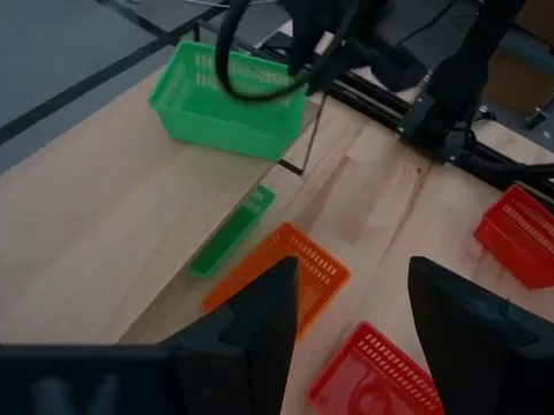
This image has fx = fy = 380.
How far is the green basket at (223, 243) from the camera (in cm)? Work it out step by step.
Real span ≈ 15.1 cm
Edges: (195, 276), (269, 191)
Span in pixels = √((269 − 195)² + (276 − 191)²) = 113 px
Distance = focal length × real span / span in pixels = 380 × 15.1 / 113 = 50.8 cm
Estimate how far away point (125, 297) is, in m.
0.311
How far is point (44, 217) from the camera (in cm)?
33.1
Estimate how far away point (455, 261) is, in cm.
59.4
